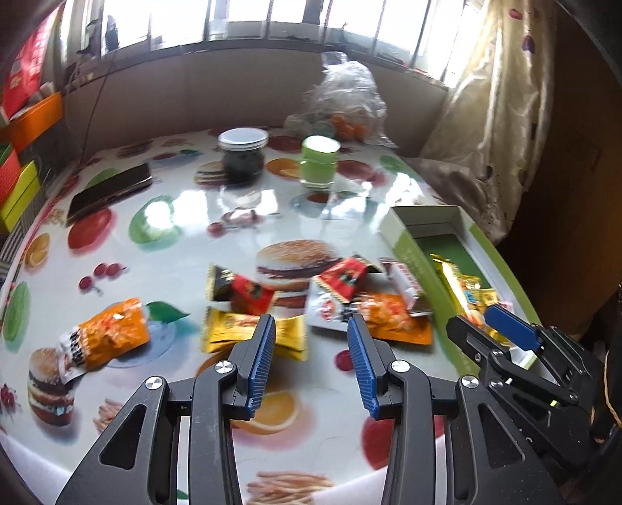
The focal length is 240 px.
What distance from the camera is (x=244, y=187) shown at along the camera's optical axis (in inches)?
12.37

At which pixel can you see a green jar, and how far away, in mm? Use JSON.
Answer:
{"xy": [318, 161], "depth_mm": 303}

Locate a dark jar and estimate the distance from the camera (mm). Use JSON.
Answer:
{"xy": [242, 155], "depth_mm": 305}

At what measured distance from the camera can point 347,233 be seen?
0.928 feet

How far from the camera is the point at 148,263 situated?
211 mm

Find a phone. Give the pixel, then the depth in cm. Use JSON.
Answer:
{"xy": [110, 190], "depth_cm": 26.4}

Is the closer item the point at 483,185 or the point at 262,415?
the point at 262,415

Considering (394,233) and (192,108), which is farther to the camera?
(192,108)

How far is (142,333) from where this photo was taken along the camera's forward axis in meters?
0.160

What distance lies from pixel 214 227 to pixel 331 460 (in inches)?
10.10

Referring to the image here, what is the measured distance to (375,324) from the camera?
7.90 inches

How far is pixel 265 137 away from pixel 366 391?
1.087ft

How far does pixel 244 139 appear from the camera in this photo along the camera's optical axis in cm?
29.5

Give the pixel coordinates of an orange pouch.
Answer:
(106, 334)

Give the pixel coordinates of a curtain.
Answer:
(493, 108)

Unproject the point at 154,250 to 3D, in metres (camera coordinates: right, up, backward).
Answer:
(-0.170, 0.012, -0.222)

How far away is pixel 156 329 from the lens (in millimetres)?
170

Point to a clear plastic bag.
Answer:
(342, 101)

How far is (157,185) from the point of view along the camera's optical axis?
11.67 inches

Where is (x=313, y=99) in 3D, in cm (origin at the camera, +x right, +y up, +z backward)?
(0.8, 32.7, -40.5)

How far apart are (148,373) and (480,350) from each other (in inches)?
9.31

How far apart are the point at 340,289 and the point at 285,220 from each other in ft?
0.376

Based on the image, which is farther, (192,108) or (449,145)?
(449,145)
